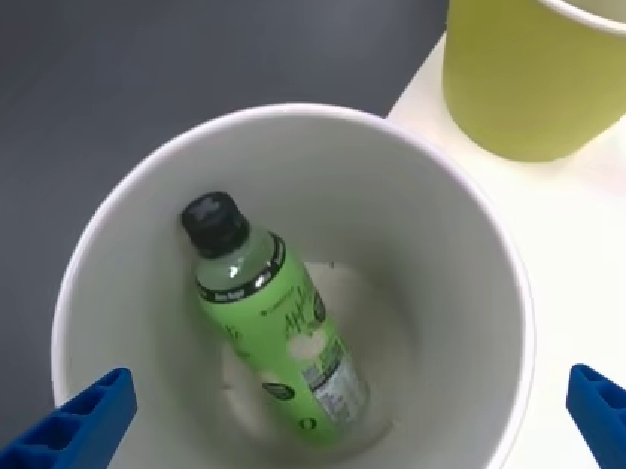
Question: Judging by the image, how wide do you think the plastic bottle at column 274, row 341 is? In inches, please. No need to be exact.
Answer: I'd estimate 2 inches.

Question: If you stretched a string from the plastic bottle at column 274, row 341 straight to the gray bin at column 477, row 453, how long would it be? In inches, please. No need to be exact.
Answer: Close to 5 inches.

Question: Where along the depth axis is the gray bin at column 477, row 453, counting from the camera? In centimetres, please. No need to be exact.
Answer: About 25 centimetres from the camera.

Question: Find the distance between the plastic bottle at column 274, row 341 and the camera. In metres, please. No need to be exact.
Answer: About 0.33 metres from the camera.

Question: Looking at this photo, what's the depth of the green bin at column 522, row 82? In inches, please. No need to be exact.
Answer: Roughly 15 inches from the viewpoint.

